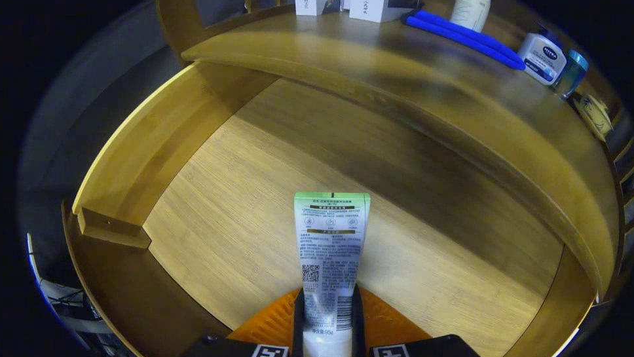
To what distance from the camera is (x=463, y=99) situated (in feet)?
0.28

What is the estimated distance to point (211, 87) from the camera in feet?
0.61

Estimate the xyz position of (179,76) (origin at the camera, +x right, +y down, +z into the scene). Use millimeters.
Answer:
(-124, -112, 141)

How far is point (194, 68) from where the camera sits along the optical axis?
0.15 metres

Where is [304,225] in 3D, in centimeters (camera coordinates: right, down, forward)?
(-0.6, 2.5, 10.0)

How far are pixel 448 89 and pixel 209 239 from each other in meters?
0.22

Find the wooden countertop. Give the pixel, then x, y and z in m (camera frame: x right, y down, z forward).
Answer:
(419, 86), at (0.048, -0.054, 0.088)

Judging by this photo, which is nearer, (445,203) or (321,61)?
(321,61)

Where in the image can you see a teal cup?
(572, 74)

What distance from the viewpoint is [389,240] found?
0.17 metres

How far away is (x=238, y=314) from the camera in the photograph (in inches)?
5.47

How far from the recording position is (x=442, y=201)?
18.1 centimetres

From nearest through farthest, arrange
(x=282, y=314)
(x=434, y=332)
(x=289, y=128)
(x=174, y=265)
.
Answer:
(x=282, y=314) → (x=434, y=332) → (x=174, y=265) → (x=289, y=128)

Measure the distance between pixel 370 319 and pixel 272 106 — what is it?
258 mm

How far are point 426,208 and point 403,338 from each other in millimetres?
144

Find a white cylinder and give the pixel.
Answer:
(470, 7)

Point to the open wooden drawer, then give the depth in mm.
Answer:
[223, 224], 179 mm

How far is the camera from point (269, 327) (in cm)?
7.7

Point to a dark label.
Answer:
(542, 59)

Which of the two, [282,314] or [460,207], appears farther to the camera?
[460,207]

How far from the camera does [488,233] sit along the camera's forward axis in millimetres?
161

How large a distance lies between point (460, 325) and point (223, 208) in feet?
0.87
